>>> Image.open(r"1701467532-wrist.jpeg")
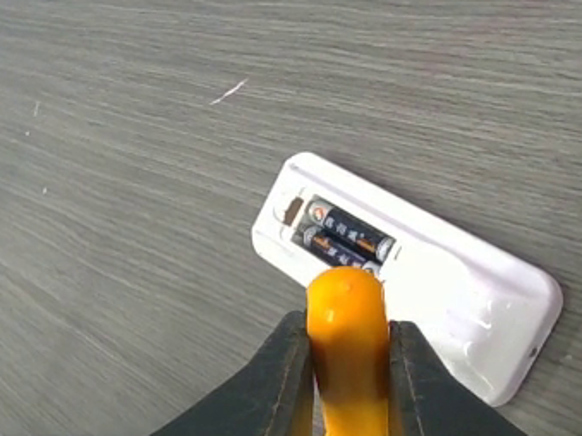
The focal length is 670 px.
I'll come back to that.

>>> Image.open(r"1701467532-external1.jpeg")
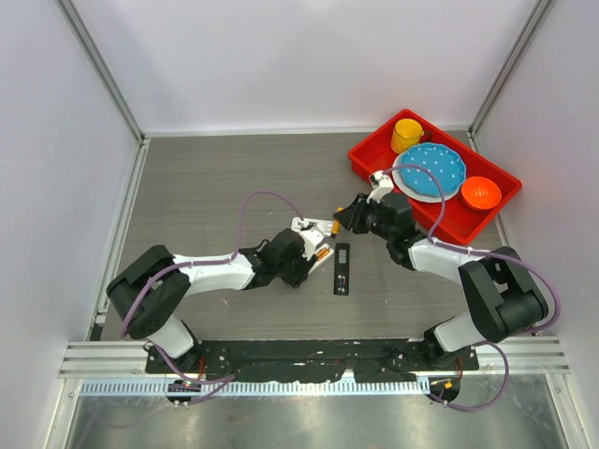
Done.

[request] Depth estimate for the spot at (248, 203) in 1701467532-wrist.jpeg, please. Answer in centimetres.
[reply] Roughly 32.2cm from the viewpoint.
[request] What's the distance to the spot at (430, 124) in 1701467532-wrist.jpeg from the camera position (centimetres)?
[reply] The camera is 26.7cm from the spot at (430, 124) in 1701467532-wrist.jpeg.
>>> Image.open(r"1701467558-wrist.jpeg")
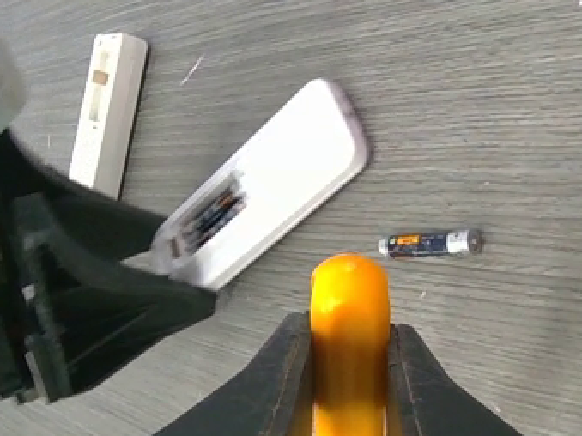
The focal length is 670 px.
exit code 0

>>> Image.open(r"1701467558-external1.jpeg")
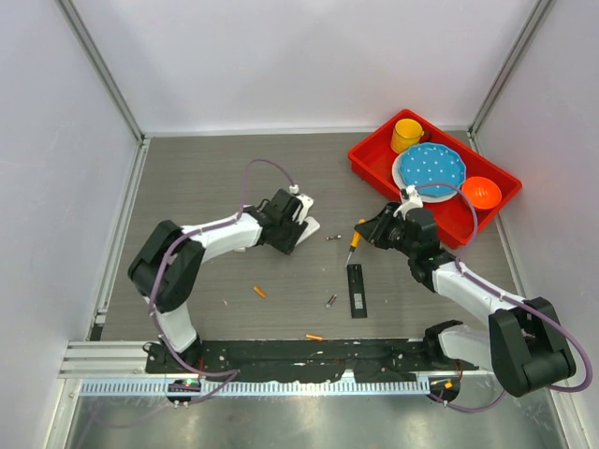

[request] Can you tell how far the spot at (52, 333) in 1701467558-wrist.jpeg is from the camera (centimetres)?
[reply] Close to 26.3cm.
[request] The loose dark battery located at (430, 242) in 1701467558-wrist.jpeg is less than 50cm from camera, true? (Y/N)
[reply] Y.
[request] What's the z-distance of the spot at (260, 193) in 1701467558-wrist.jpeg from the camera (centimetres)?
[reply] Approximately 30.9cm.
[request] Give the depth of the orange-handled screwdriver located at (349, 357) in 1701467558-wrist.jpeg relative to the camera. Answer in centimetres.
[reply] Somewhere near 12.9cm.
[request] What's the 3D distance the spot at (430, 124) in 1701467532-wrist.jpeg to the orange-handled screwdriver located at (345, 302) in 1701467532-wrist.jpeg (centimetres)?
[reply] 16.2cm
